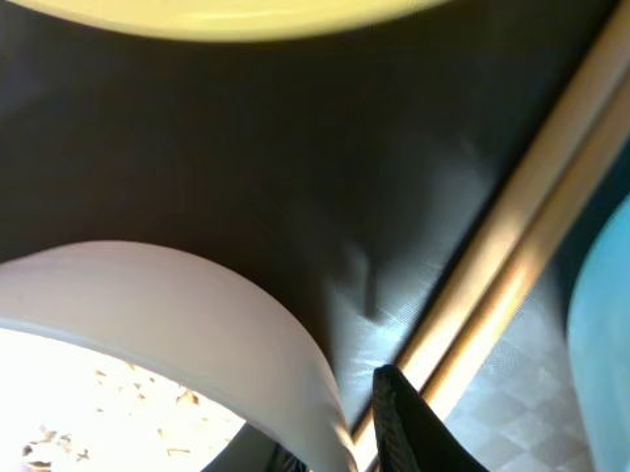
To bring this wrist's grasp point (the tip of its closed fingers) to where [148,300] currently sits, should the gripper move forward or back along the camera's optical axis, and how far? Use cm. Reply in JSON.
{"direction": "back", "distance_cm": 1.7}

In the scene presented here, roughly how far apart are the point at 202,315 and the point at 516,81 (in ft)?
0.246

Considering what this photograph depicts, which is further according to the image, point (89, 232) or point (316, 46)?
point (89, 232)

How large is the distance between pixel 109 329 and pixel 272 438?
0.030 m

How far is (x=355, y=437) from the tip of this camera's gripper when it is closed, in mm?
40

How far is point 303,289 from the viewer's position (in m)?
0.105

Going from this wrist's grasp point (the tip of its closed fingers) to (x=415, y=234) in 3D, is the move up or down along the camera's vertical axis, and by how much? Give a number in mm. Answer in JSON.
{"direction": "up", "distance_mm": 34}

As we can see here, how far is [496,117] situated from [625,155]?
2.8cm

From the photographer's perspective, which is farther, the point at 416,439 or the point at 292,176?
the point at 292,176

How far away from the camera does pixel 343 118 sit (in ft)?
0.284

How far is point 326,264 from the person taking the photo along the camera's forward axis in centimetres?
10.2

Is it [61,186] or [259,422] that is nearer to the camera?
[259,422]

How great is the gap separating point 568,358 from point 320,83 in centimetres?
9.3

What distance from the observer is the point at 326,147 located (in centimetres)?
8.9

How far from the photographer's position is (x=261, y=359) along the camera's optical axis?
8.2 cm

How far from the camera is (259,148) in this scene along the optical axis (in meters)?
0.091

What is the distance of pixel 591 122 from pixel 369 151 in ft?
0.145

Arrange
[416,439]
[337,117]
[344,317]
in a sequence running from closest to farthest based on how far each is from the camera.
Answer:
[416,439] < [337,117] < [344,317]

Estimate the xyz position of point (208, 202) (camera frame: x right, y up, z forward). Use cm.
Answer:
(-2.4, 0.8, 9.8)

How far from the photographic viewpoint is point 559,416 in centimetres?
11.6

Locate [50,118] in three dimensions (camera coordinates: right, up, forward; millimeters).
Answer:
(-56, 25, 93)

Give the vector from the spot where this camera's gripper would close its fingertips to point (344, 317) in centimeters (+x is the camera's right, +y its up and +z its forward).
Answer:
(0.3, 1.3, 1.3)

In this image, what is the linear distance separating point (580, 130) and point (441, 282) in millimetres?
44

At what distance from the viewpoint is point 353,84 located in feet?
0.274

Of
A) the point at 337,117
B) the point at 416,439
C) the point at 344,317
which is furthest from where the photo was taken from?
the point at 344,317

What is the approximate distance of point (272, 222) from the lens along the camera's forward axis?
0.098 meters

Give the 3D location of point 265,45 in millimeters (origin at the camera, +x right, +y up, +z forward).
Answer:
(-9, 37, 82)
